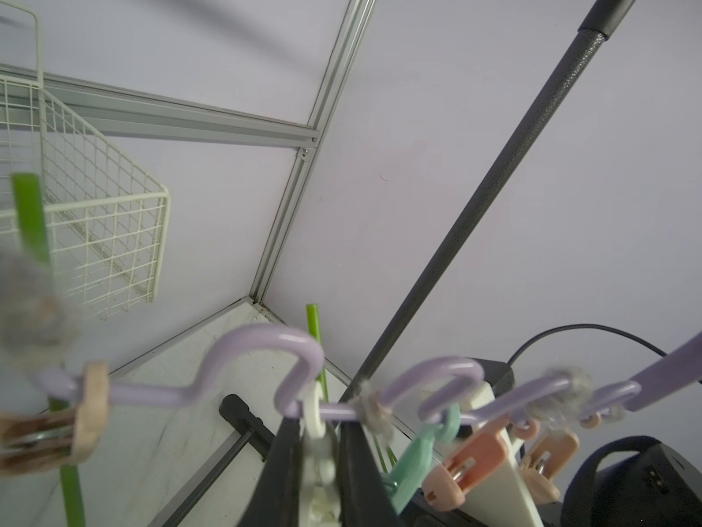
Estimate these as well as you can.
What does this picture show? It shows a light purple hanger-like bar with several clothes-peg style clips on it, seen close up by a robot gripper in a white-walled space.
Depth to the point at 537,382, please. (Unit: millimetres) Return JSON. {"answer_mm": 113}
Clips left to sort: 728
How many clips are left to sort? There are 728 clips left to sort.
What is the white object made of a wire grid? A wire basket
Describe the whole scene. A wavy light purple bar runs across the lower part of the view, with beige, pink and mint green clips on it. Behind it are pale walls with metal framing, a white wire basket on the left and a long dark pole running diagonally. There are also some green sticks and a black object at the lower right.
Of the point at 313,416 and the point at 482,472, which one is farther from the camera? Return JSON. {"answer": "point at 482,472"}
